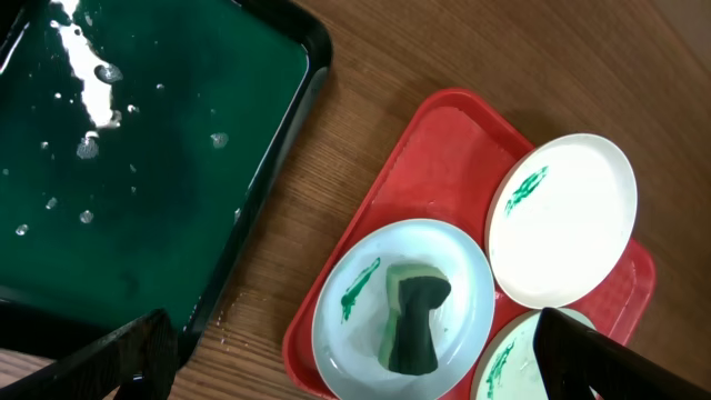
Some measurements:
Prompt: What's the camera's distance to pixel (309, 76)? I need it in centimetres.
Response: 28.2

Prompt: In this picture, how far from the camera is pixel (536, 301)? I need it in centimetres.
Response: 38.2

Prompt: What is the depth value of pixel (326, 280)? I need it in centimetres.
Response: 30.8

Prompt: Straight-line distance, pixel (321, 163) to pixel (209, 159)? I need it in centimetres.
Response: 8.7

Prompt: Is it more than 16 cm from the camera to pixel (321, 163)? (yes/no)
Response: yes

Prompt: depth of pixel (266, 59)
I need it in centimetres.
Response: 27.2

